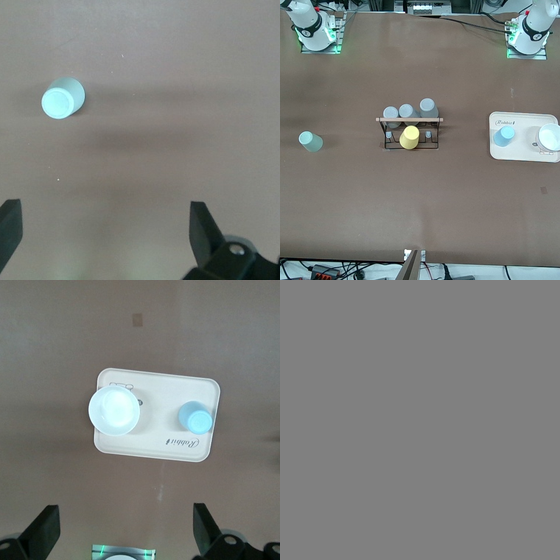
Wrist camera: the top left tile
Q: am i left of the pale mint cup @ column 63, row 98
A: No
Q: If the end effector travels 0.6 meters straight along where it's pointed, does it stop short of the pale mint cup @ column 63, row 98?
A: No
